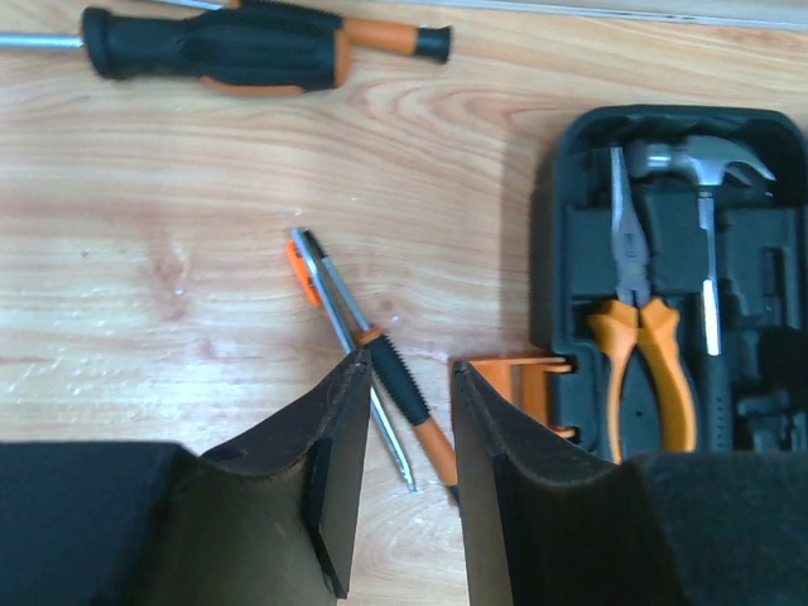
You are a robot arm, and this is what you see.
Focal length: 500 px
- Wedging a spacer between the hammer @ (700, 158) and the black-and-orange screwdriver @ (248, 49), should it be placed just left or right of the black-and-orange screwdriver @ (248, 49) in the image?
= right
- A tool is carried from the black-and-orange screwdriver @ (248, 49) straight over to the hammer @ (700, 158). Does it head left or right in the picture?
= right
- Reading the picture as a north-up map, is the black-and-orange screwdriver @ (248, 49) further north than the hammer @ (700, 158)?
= yes
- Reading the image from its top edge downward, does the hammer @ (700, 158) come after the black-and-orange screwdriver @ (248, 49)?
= yes
